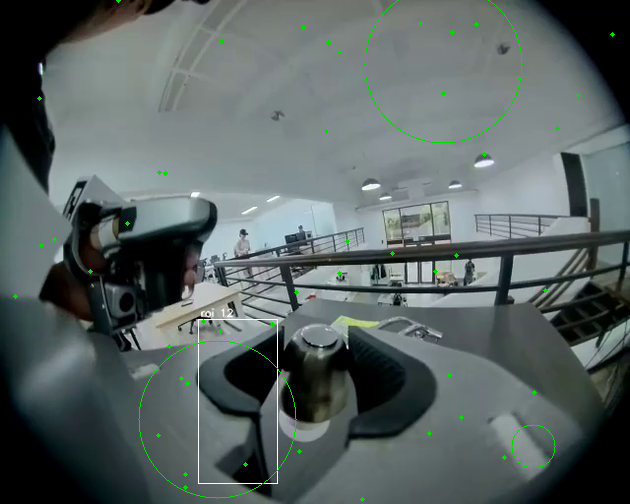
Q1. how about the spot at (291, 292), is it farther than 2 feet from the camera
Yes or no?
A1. Yes

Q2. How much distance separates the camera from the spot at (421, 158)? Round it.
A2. 14 feet

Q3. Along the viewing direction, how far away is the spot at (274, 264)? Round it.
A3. 4 feet

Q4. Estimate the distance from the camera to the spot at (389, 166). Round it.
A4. 16 feet

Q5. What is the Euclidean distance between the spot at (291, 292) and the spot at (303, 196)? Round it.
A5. 10 feet

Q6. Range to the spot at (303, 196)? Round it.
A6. 13 feet

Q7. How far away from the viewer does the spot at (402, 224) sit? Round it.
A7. 23 feet

